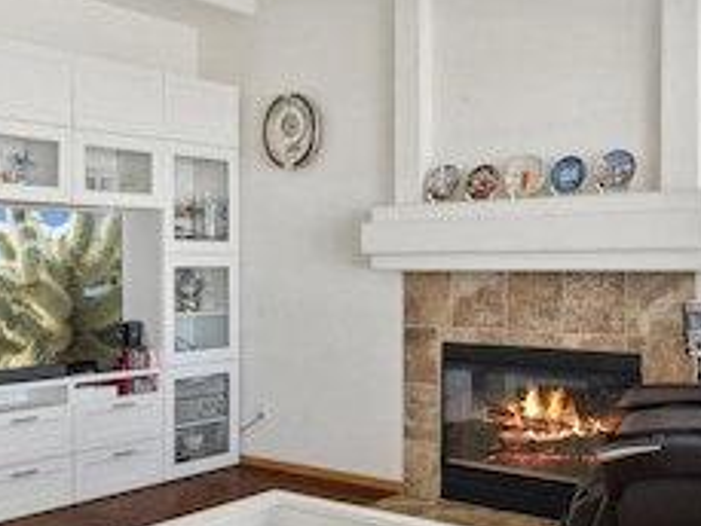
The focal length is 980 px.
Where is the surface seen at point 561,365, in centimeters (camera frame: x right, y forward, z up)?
(96, 448, -47)

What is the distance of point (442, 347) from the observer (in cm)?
480

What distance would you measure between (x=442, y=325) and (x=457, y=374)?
25 cm

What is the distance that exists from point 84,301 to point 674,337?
9.00 ft

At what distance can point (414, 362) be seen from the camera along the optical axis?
4862 millimetres

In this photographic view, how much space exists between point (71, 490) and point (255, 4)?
270 centimetres

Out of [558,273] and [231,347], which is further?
[231,347]

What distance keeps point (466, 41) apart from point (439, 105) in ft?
1.08

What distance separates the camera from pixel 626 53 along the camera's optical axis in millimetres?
4370

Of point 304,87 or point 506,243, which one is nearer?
point 506,243

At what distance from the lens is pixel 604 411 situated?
4392mm

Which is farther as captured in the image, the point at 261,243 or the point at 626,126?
the point at 261,243

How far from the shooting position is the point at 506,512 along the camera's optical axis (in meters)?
4.56

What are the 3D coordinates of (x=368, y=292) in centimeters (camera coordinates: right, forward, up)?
(9, 500, -15)

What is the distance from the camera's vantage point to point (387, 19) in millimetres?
4994

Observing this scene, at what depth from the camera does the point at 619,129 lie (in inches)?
173

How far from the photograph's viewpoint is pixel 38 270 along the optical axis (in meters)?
4.57

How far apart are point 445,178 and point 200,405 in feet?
5.85

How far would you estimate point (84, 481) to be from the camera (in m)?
4.55

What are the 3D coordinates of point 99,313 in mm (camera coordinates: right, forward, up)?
(-1246, 4830, -254)

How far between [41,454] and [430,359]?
6.17 ft
